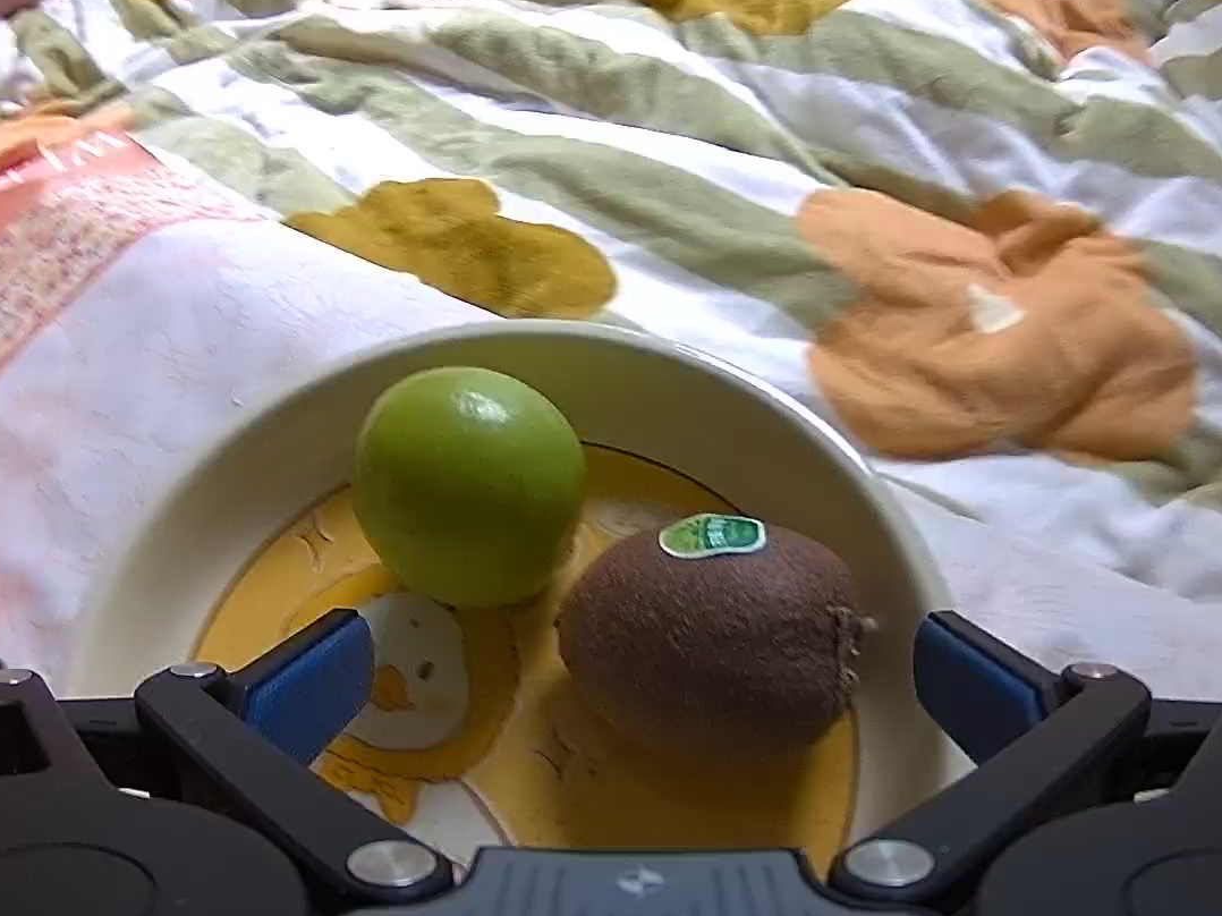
Q1. Coming at the kiwi from the same side as the green apple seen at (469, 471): is that the right or left in the camera image?
A1. left

Q2. Suppose a detector swapped the horizontal pixel positions of the kiwi and the green apple, with x growing rightward. Would the x-value it gives the kiwi be too large or too small?
A2. too small

Q3. In pixel coordinates where y counts downward from the top row, which of the green apple or the kiwi has the larger y value?
A3. the kiwi

